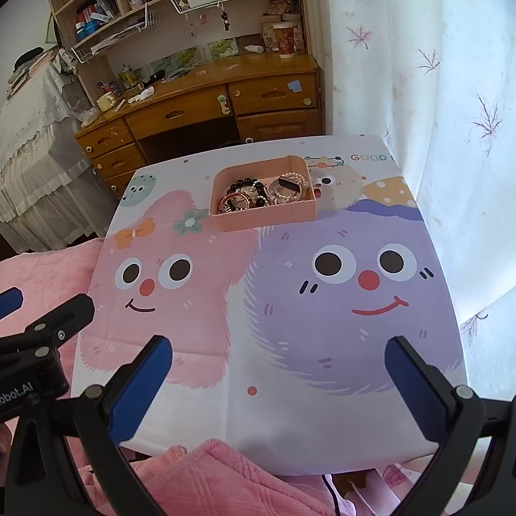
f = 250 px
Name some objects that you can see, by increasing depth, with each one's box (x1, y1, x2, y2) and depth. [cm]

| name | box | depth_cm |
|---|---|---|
| pearl bracelet | [268, 172, 309, 204] | 46.2 |
| wooden desk | [75, 53, 323, 197] | 81.7 |

